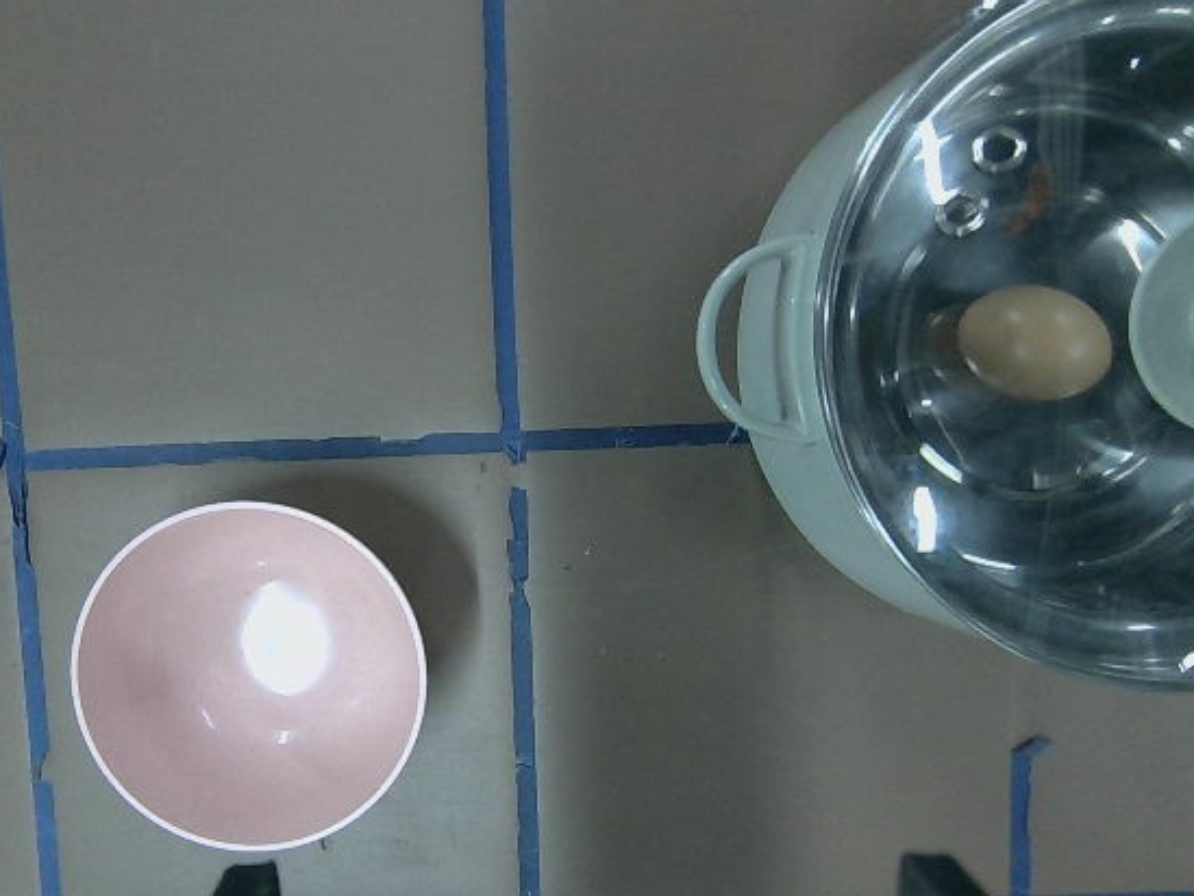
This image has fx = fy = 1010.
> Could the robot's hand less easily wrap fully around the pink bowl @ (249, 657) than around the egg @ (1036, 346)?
yes
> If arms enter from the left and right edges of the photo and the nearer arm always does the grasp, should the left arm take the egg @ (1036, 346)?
no
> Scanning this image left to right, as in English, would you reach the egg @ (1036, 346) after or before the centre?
after
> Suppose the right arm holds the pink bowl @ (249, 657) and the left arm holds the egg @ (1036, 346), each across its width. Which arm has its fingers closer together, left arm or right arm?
left arm
